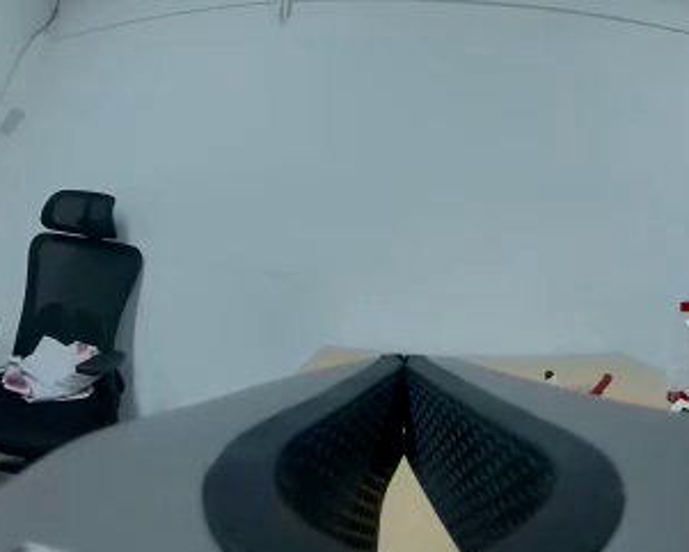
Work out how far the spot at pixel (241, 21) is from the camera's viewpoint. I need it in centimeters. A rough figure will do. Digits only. 120
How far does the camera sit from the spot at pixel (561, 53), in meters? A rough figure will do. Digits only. 0.96
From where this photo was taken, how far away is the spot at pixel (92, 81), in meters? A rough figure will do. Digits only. 1.36
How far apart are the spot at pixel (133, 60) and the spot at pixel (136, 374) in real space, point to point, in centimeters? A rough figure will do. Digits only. 137
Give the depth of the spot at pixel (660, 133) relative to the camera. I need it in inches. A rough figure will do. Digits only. 36
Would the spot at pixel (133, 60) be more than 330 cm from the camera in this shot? Nope
